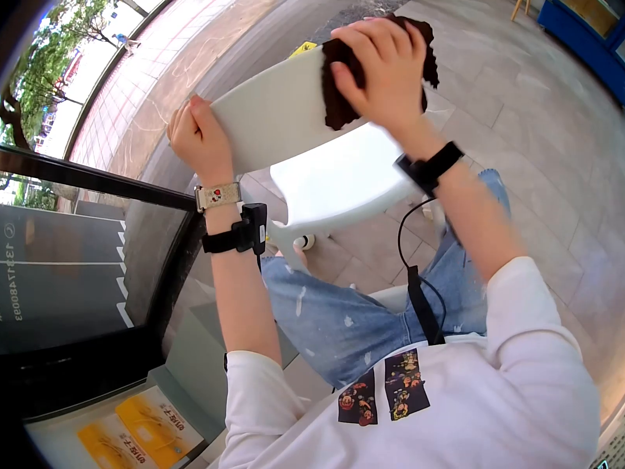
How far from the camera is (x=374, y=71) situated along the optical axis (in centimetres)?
17.5

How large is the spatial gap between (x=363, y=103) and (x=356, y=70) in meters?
0.036

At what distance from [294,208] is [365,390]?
417 millimetres

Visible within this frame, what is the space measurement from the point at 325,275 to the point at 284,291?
0.516 meters

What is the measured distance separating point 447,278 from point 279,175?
1.637 feet

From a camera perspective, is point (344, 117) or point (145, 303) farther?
point (145, 303)

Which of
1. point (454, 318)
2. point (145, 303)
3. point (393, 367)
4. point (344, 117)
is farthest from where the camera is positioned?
point (145, 303)

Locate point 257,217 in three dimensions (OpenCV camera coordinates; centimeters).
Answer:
(-7.5, -2.3, 32.2)

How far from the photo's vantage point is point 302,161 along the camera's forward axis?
0.659 metres

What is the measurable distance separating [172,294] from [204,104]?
1518mm

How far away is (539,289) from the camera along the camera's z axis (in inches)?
6.03

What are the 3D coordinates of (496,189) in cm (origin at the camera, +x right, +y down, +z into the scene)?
(42.3, -10.8, 43.1)

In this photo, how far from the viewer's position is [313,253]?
107.2 centimetres

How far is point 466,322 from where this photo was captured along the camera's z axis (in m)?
0.367

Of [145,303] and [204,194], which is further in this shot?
[145,303]

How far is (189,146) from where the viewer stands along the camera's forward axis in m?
0.209

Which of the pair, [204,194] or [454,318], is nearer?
[204,194]

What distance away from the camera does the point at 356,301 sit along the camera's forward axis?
50.7 cm

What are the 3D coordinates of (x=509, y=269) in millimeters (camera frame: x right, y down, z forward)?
(209, 37, 191)

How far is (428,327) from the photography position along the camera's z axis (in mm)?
374

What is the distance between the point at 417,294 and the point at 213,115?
0.473 metres

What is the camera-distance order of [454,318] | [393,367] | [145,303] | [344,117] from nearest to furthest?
1. [344,117]
2. [393,367]
3. [454,318]
4. [145,303]

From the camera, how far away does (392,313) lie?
0.470 metres
